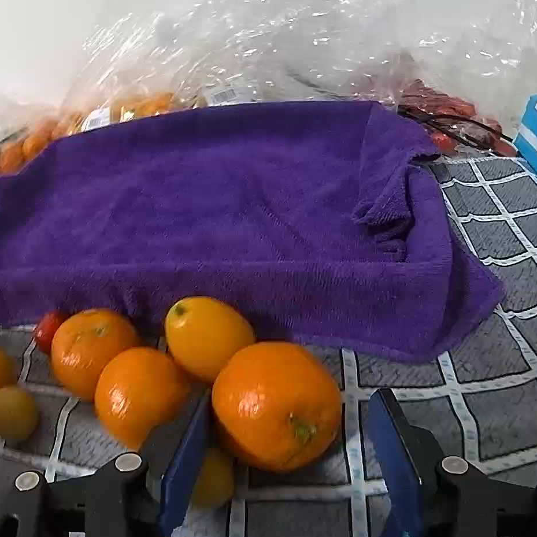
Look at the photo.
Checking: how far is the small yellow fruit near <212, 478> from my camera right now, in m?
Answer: Roughly 0.103 m.
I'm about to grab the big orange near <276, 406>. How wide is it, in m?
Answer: Roughly 0.038 m.
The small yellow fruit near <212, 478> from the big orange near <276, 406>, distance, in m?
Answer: Roughly 0.034 m.
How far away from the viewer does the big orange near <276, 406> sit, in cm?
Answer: Roughly 9.8 cm.
